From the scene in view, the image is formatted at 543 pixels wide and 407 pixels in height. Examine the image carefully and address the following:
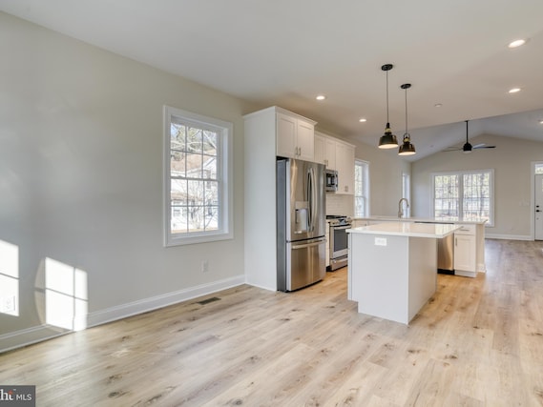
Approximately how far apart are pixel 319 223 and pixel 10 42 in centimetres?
374

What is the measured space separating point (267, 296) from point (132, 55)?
10.1ft

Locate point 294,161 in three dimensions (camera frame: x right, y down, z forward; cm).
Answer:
(31, -56, 389)

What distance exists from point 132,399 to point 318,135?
14.5 feet

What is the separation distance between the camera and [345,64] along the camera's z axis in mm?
3176

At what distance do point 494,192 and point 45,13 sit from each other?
11.1 meters

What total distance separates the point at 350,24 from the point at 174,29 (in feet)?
5.01

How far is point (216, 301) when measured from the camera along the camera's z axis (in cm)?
346

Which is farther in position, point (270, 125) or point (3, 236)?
point (270, 125)

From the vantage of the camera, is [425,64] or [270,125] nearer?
[425,64]

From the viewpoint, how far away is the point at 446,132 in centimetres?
782

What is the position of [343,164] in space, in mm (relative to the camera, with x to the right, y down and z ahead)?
(1437, -783, 5823)

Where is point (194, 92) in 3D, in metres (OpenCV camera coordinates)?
(-0.96, -1.37, 3.62)

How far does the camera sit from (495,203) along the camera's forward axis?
9.06 metres

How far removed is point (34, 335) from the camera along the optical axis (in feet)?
8.09

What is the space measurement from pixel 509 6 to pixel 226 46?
2.35m

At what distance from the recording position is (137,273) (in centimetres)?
311

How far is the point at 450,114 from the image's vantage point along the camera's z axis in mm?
4944

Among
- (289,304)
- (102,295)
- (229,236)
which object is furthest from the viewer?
(229,236)

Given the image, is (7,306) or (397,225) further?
(397,225)

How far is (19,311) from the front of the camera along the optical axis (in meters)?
2.40

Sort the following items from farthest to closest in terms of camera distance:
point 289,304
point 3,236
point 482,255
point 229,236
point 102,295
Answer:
point 482,255
point 229,236
point 289,304
point 102,295
point 3,236

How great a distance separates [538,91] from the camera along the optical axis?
3.88 meters
